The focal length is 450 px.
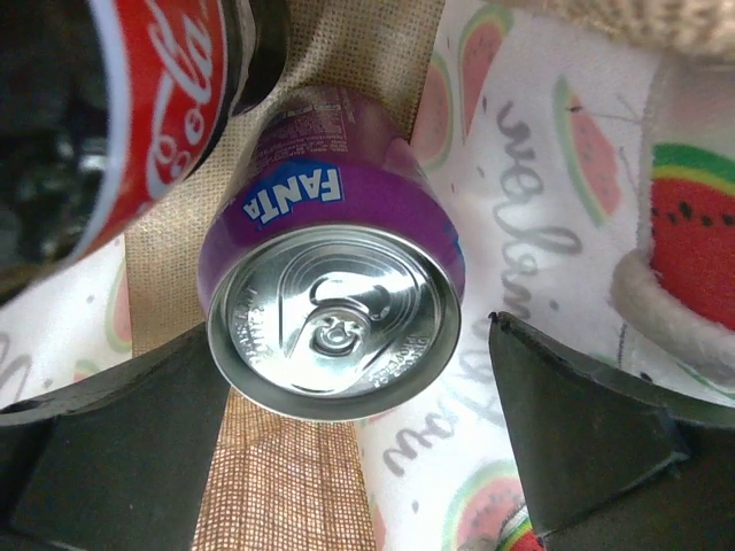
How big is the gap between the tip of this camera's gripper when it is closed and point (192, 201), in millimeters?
98

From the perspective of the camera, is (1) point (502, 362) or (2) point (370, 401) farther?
(1) point (502, 362)

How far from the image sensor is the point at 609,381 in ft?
0.291

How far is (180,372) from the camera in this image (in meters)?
0.104

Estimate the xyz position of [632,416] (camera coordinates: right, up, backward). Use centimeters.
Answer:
(4.2, -2.2, -7.1)

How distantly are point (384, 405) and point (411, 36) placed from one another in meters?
0.135

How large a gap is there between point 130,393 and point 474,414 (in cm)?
10.2

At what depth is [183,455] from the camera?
0.106m

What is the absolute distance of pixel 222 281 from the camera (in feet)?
0.292

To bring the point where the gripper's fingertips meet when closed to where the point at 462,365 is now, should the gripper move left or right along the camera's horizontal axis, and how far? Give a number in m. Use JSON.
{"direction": "right", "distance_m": 0.033}

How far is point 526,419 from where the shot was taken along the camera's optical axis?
0.116 m

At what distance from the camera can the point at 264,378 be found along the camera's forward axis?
10.4 centimetres

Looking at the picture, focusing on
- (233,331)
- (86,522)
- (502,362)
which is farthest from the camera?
(502,362)

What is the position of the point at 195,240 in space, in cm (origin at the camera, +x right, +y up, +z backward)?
(-7.7, 1.6, -20.2)

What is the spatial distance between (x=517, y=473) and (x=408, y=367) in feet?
0.167

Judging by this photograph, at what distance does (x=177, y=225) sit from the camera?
7.76 inches

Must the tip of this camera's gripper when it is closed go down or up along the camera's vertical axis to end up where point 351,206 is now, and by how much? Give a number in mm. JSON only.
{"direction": "up", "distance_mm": 31}

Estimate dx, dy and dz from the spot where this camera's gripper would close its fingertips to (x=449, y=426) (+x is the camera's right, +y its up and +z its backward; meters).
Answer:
(0.030, -0.034, -0.002)

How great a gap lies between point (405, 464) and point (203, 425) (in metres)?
0.079

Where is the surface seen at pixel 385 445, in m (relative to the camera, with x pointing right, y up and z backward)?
(0.007, -0.066, -0.176)

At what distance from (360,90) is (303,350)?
116mm

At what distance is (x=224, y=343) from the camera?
0.097 meters

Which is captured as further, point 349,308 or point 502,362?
point 502,362

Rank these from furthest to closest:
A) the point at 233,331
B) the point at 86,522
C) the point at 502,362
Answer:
the point at 502,362 > the point at 233,331 > the point at 86,522

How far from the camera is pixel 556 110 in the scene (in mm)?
92

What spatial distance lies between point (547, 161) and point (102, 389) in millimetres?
103

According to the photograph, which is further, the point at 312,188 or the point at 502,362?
the point at 502,362
